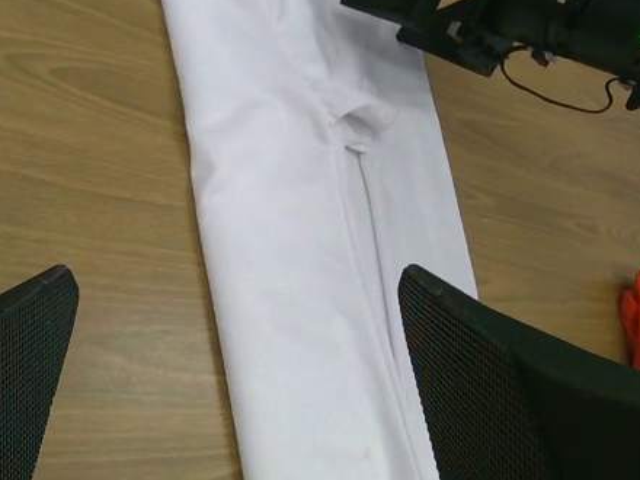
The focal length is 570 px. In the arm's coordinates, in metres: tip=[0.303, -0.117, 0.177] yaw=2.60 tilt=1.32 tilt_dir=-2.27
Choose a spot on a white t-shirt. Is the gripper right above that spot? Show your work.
White t-shirt: pixel (323, 191)
Going straight down, the gripper lands at: (70, 359)
Gap right in the picture ≈ 0.156 m
Gap up in the picture ≈ 0.125 m
Picture right, in the arm's axes = (cos(yaw), sin(yaw)) = (cos(2.60), sin(2.60)) = (-0.857, 0.516)
Picture up, in the arm's axes = (-sin(yaw), cos(yaw)) = (-0.516, -0.857)
Move = gap right × picture right + gap up × picture up = 0.156 × (-0.857, 0.516) + 0.125 × (-0.516, -0.857) = (-0.198, -0.027) m
Goal = tip + move = (0.303, -0.117) + (-0.198, -0.027) = (0.105, -0.144) m
Distance to move = √((-0.198)² + (-0.027)²) = 0.200 m
Lined up (within 0.02 m)? 0.200 ≥ 0.02, so no
